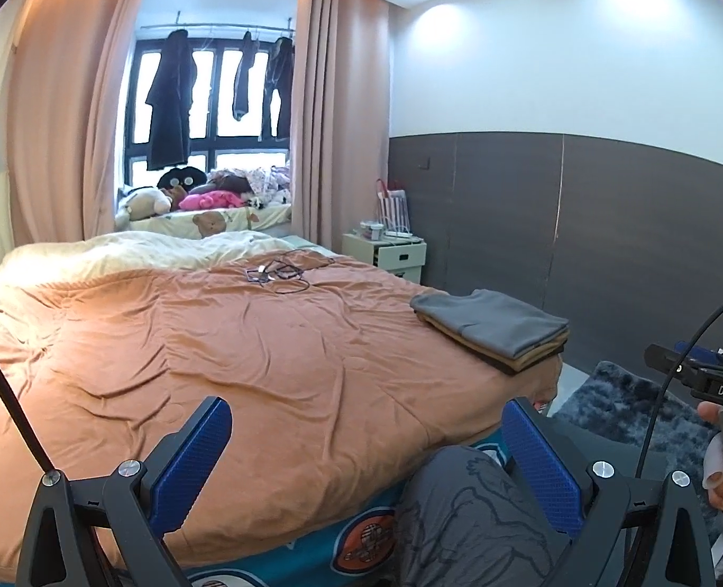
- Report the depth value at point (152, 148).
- That's 176.7 cm.
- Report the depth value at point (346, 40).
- That's 178.4 cm.
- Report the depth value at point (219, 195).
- That's 196.2 cm.
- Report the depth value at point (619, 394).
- That's 111.4 cm.
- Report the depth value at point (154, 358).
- That's 65.3 cm.
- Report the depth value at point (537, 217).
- That's 150.5 cm.
